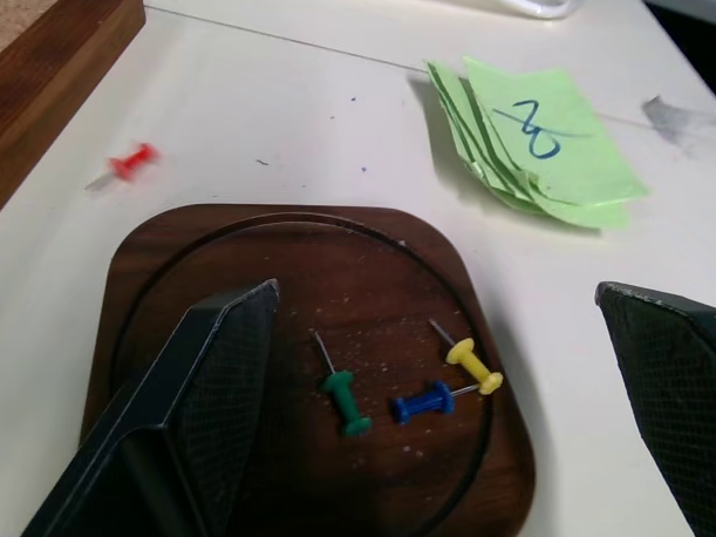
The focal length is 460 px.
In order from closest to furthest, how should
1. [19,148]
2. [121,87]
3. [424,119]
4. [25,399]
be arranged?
1. [25,399]
2. [19,148]
3. [121,87]
4. [424,119]

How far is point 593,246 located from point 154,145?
0.560ft

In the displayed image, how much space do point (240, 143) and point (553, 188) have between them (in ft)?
0.415

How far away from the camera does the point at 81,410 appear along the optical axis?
0.345ft

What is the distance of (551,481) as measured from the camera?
118mm

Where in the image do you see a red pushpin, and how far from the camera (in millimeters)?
(134, 162), 154 millimeters

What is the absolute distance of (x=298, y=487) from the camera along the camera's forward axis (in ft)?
0.343

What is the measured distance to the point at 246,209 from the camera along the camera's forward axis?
14.3cm

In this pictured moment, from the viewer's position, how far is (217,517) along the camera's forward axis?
6.6 cm

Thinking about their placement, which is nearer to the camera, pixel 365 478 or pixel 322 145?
pixel 365 478

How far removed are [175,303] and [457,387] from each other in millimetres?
81

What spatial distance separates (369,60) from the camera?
0.228 m

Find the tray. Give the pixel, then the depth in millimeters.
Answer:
[376,266], 148 millimeters

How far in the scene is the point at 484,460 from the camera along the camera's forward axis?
11.9 centimetres

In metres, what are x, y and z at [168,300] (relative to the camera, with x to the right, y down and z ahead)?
(-0.050, 0.008, 0.121)

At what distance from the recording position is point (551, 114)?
0.747ft

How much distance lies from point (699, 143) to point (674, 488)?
27.0 centimetres

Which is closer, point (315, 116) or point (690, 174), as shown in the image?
point (315, 116)

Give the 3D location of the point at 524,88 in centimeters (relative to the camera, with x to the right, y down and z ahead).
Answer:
(8.5, -9.2, 23.2)
